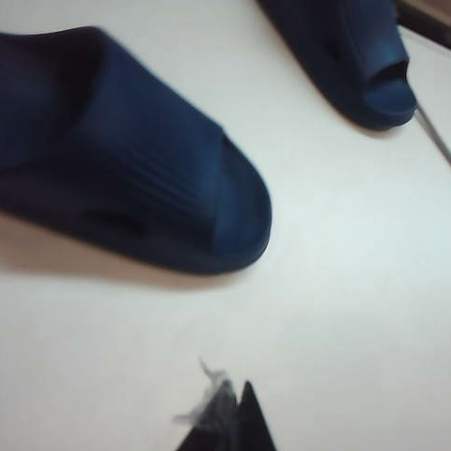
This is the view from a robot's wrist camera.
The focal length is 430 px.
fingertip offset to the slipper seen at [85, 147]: 9cm left, 1cm up, 14cm forward.
